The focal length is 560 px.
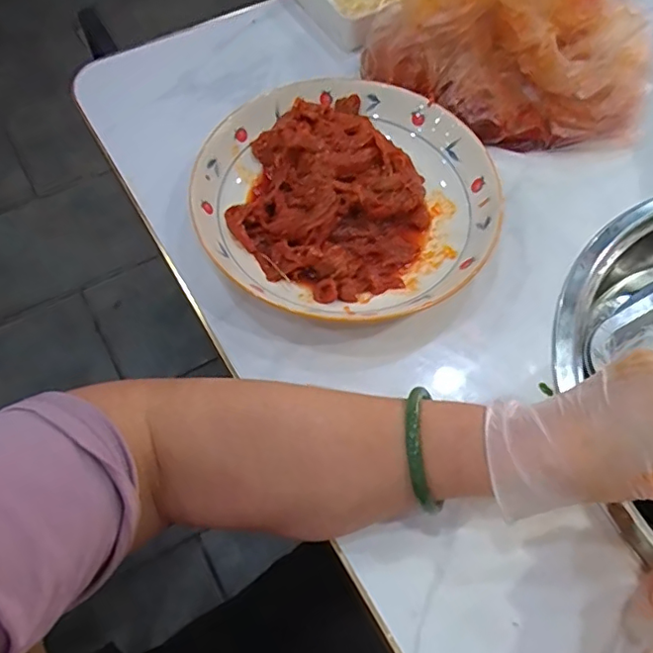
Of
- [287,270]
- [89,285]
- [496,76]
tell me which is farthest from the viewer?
[89,285]

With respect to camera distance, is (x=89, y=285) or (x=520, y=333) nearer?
(x=520, y=333)

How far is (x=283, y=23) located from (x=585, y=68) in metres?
0.29

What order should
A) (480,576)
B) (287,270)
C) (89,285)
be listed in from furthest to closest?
(89,285) → (287,270) → (480,576)

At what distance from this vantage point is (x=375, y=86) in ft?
1.53

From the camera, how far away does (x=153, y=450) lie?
301 millimetres

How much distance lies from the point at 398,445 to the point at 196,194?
0.777ft

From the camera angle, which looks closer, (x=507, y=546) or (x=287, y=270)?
(x=507, y=546)

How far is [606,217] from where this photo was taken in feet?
1.53

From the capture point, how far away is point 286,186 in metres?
0.43

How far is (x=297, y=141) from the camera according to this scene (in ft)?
1.38

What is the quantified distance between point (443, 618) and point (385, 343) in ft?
0.59

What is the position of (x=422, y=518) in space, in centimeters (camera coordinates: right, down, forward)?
(6.0, 12.0, 35.1)

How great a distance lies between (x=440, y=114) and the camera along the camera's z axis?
456mm

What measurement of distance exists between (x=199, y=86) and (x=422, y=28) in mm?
215

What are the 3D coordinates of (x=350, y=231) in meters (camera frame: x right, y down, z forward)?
(0.018, -0.073, 0.428)

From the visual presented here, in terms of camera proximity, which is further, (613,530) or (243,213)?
(243,213)

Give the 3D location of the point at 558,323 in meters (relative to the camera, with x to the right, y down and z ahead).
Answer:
(0.173, -0.003, 0.419)

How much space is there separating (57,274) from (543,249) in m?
1.07

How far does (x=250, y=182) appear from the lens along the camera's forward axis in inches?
17.85

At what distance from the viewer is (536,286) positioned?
431mm

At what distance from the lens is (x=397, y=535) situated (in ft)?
1.13

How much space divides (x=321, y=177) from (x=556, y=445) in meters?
0.25
